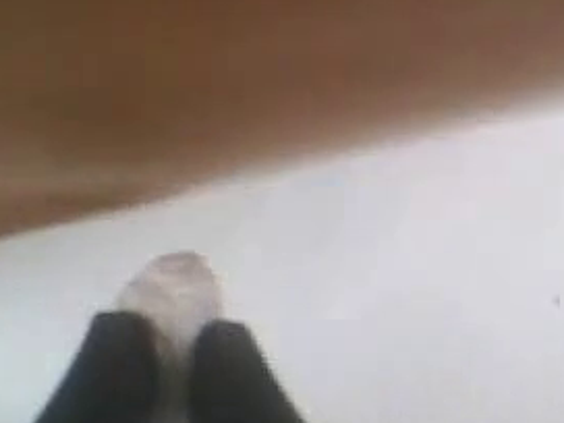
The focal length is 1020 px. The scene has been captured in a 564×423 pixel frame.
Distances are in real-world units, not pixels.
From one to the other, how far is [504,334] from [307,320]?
0.129 ft

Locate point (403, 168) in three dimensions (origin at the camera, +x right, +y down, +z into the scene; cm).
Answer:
(2.4, -0.8, 20.4)

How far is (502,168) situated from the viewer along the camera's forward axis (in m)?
0.209

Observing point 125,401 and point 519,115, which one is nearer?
point 125,401

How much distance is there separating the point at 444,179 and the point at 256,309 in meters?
0.046

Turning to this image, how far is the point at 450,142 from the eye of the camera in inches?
8.15

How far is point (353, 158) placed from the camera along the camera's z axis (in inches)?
7.90

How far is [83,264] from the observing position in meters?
0.185

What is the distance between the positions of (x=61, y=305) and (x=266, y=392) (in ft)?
0.288

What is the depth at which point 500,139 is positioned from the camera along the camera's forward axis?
0.688 feet

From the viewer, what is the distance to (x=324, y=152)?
199 millimetres

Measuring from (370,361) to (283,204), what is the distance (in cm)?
3.4

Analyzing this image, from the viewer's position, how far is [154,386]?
0.350ft

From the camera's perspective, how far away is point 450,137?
20.7 cm

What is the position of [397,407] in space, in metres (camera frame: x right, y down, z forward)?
(0.021, 0.036, 0.198)

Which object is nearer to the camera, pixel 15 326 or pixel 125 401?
pixel 125 401

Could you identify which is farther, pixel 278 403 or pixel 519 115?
pixel 519 115

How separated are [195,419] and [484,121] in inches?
4.92

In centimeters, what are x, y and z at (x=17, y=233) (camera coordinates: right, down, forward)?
(-4.7, 0.4, 18.0)

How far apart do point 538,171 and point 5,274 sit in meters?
0.107

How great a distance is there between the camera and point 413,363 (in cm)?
20.0
